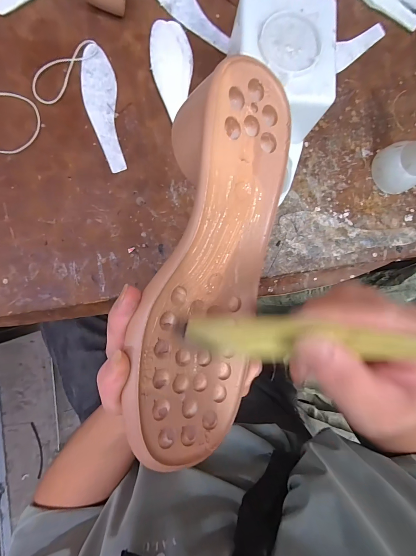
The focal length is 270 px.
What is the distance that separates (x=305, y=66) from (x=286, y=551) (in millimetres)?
420

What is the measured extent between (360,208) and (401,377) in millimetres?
332

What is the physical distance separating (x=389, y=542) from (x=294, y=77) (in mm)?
399

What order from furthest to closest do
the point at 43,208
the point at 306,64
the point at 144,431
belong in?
the point at 43,208 > the point at 306,64 > the point at 144,431

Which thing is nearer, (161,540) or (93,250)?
(161,540)

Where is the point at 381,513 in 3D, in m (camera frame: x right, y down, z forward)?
(0.136, 0.185, 0.212)

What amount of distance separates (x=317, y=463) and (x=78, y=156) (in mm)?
439

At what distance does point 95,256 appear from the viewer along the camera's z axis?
0.354 m

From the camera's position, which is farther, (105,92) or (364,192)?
(364,192)

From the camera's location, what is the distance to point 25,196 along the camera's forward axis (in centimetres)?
34.5

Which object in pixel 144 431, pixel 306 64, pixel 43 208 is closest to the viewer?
pixel 144 431

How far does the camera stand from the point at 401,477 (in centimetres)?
24.2

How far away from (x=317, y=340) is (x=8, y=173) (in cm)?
40.8

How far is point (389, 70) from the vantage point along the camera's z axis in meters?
0.415

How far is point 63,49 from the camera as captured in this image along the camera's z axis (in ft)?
1.168

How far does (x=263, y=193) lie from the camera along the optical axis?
0.173m

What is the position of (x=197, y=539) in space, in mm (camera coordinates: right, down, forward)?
(-9, 207, 214)

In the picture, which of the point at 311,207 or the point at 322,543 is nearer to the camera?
the point at 322,543

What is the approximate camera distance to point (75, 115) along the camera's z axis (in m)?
0.354

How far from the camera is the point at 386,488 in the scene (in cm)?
23.1

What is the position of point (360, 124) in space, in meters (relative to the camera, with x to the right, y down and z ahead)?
(0.229, -0.230, 0.404)

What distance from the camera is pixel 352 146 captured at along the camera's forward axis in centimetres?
40.1

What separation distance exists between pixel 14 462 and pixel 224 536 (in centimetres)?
95.8
